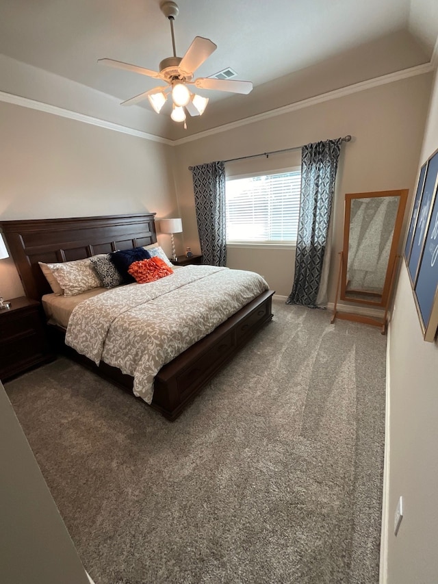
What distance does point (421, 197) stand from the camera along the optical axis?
5.75 feet

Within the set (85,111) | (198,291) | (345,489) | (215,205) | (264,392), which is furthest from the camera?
(215,205)

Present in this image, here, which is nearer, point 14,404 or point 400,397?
point 400,397

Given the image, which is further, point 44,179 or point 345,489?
point 44,179

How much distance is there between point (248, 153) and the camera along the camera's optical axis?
3.54 m

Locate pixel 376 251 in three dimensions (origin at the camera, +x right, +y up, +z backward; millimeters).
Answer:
(1853, 476, -2791)

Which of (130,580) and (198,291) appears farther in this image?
(198,291)

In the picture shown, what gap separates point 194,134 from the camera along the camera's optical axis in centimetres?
391

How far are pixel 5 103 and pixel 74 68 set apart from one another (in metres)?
0.78

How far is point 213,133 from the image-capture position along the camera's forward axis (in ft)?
12.3

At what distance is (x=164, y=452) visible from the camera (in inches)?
61.4

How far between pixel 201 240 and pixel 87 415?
3190 millimetres

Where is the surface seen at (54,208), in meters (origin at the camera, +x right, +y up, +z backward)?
(-1.99, 1.01, -2.86)

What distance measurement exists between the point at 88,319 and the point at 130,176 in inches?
99.4

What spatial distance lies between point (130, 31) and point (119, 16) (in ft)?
0.55

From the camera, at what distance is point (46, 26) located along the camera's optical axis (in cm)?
193

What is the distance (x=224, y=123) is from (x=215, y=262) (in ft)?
7.00

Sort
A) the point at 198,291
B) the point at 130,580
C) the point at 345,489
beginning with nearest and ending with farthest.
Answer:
the point at 130,580
the point at 345,489
the point at 198,291

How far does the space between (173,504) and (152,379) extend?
2.25ft

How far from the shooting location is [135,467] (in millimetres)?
1474

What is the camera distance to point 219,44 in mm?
2277

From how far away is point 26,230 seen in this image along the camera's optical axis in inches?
101

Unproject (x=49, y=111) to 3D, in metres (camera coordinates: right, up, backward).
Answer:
(-1.93, 2.05, -2.69)
